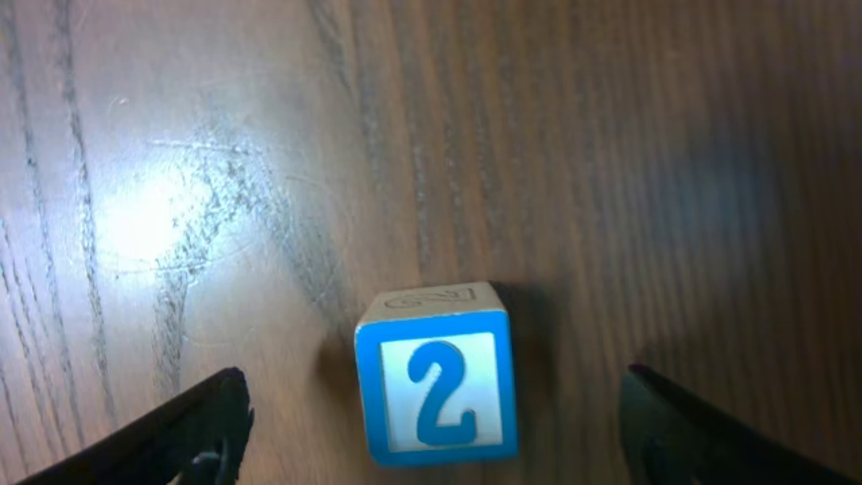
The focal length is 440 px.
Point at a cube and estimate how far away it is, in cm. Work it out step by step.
Pixel: (433, 344)
Edges: (360, 383), (512, 367)
Size in the image = sqrt((512 - 360)^2 + (383 - 367)^2) = 153 px
Real size: about 2.9 cm
Distance = focal length * real size / size in the image = 440 * 2.9 / 153 = 8.3 cm
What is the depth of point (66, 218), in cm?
11.5
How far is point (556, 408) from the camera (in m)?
0.115
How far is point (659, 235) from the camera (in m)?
0.110
